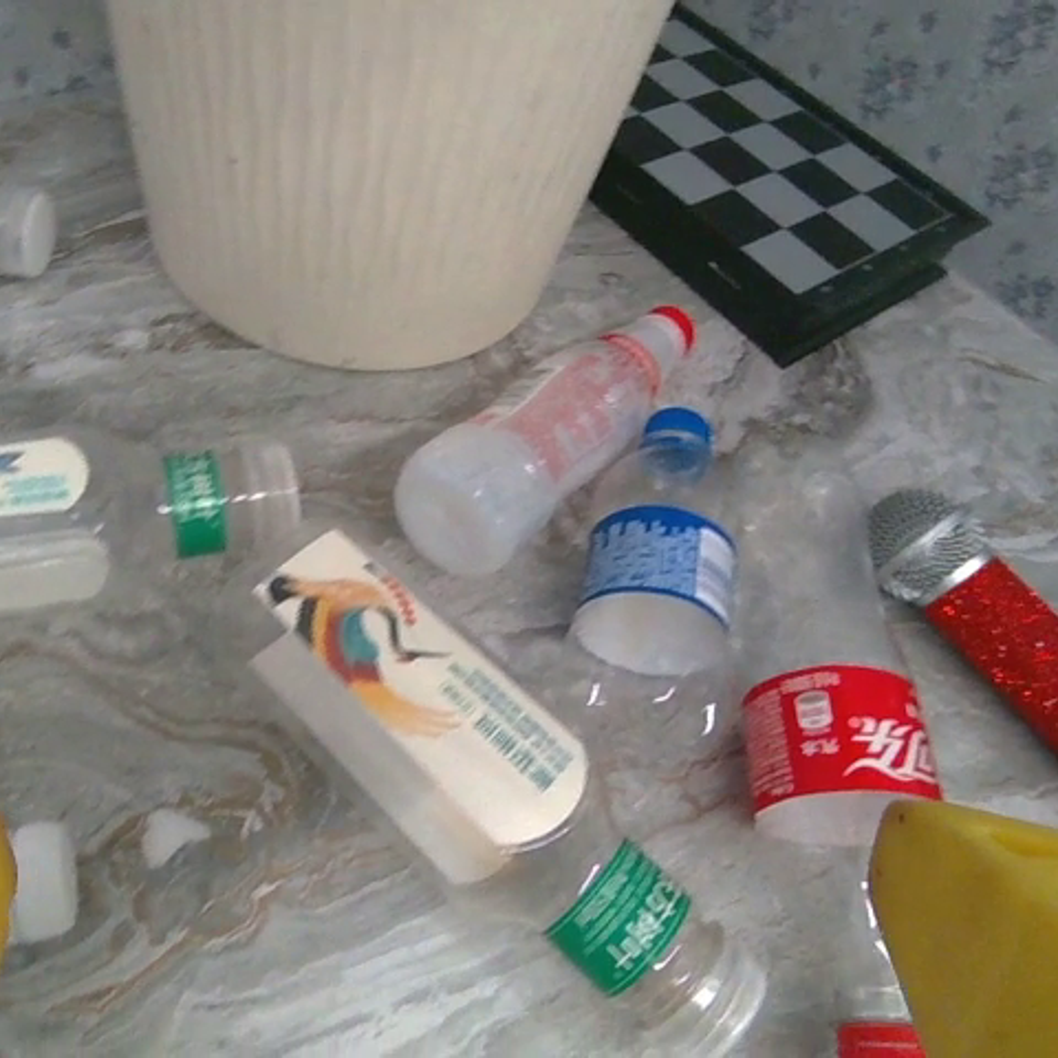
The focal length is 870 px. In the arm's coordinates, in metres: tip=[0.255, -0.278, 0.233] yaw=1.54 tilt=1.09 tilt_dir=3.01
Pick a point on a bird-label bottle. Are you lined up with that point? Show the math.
Bird-label bottle: pixel (426, 717)
Spot straight below the gripper: (309, 1054)
Gap right in the image ~ 0.023 m
Gap up in the image ~ 0.084 m
Image right, in the arm's axes = (cos(yaw), sin(yaw)) = (cos(1.54), sin(1.54)) = (0.031, 1.000)
Image up, in the arm's axes = (-sin(yaw), cos(yaw)) = (-1.000, 0.031)
Move = gap right * image right + gap up * image up = 0.023 * (0.031, 1.000) + 0.084 * (-1.000, 0.031) = (-0.083, 0.026) m
Goal = tip + move = (0.255, -0.278) + (-0.083, 0.026) = (0.172, -0.252) m
Length of the move = sqrt((-0.083)**2 + 0.026**2) = 0.087 m
Lined up (within 0.02 m)? 0.087 >= 0.02, so no
